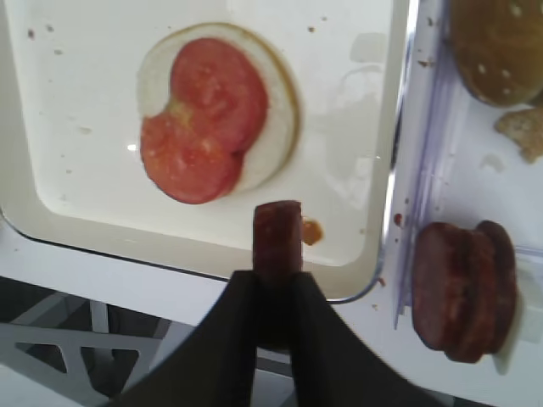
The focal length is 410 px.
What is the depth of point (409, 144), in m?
0.22
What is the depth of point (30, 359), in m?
0.41
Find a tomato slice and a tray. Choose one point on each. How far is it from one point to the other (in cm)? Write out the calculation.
Tomato slice: pixel (215, 80), depth ≈ 21.0 cm
Tray: pixel (76, 190), depth ≈ 28.7 cm
Offset across the image ≈ 12.0 cm
Depth offset = 28.7 − 21.0 = 7.7 cm
Distance = √(offset across the image² + depth offset²) = √(12.0² + 7.7²) = 14.3 cm
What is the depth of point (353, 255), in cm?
24.4
